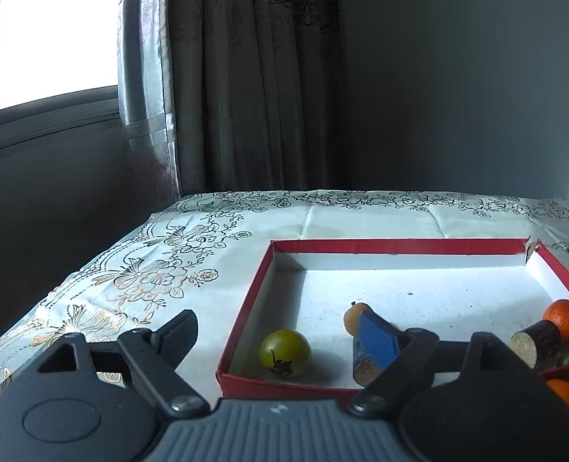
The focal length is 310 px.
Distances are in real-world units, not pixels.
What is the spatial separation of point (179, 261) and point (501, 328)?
0.359m

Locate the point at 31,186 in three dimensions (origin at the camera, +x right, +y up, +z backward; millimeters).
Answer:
(-572, 106, -523)

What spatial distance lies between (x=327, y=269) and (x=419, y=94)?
1.027m

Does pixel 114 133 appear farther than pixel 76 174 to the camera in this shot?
Yes

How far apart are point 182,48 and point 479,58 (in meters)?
1.015

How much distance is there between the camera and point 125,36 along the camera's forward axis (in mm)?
562

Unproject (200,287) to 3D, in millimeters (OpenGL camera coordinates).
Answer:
(-87, -58, -310)

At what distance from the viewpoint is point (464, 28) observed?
2.739ft

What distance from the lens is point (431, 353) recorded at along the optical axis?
0.080m

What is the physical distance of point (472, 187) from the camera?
1029 mm

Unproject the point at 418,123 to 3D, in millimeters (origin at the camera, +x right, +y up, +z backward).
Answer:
(519, 420, -1073)

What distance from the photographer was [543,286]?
0.247m

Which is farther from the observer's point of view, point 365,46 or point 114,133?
point 365,46

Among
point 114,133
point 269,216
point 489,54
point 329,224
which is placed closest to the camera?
point 329,224

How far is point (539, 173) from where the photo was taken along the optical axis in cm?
84.3

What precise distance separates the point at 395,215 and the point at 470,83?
86.3cm

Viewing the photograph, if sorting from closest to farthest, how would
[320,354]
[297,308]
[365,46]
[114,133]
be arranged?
[320,354] → [297,308] → [114,133] → [365,46]

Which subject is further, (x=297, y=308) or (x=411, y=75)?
(x=411, y=75)

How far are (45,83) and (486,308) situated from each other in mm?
919

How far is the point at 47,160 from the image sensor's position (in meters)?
0.547

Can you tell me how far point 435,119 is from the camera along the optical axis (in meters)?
1.029

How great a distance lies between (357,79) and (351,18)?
283 mm

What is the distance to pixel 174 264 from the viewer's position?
358 mm
